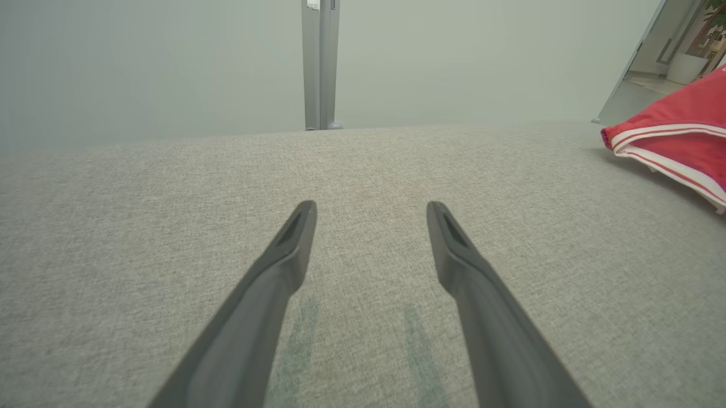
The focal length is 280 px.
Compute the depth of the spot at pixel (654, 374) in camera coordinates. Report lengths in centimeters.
Approximately 11.8 centimeters.
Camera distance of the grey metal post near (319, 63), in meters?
About 0.543 meters from the camera.
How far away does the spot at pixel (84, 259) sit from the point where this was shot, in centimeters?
Roughly 13.2 centimeters.
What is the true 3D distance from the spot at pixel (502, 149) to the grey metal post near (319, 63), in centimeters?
~40.5 centimeters
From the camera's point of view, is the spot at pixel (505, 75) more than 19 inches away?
yes
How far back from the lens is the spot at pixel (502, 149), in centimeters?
I'd say 29.0 centimeters.
